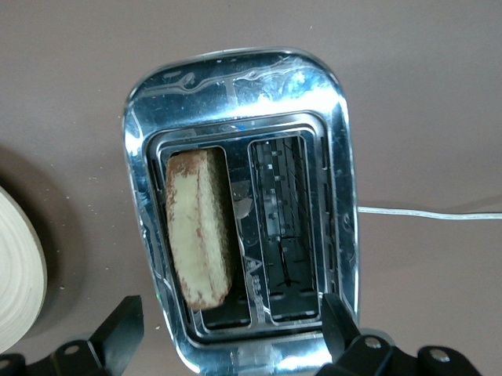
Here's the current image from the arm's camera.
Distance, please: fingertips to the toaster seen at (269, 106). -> 4.5 in
